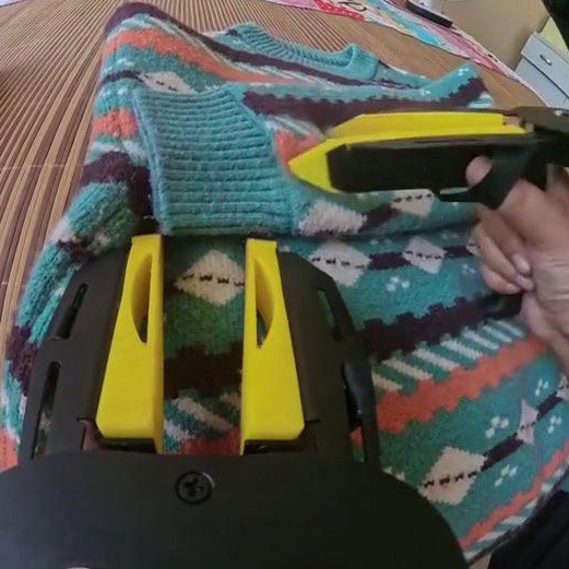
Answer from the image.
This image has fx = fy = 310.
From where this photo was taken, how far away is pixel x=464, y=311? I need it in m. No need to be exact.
0.25
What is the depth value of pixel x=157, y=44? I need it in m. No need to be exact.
0.24
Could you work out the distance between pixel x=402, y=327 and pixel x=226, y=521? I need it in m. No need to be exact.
0.20
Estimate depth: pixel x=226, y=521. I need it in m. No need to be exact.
0.05
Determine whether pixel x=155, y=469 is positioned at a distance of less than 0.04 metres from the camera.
No.
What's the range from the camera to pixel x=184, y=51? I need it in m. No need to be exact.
0.26
